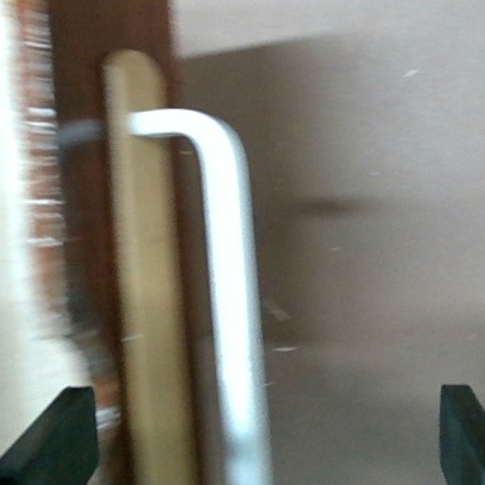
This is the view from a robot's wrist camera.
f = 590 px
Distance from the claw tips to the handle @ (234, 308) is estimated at 1.1 inches.
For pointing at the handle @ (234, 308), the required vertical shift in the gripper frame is up.
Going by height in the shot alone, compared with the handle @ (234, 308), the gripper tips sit lower.
